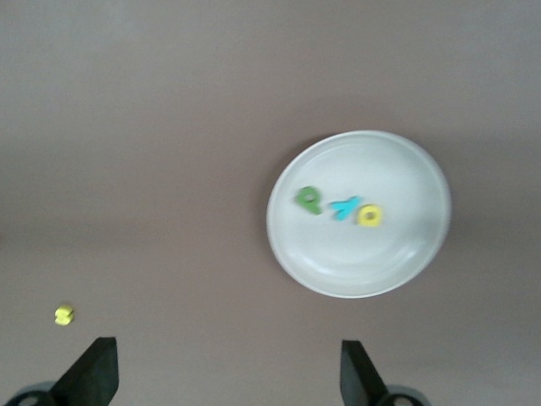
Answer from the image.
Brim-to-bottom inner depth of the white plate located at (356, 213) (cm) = 2 cm
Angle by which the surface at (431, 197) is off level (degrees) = 34 deg
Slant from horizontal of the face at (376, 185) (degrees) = 1 deg
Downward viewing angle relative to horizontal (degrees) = 71 deg
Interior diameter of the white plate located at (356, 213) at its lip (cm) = 19 cm
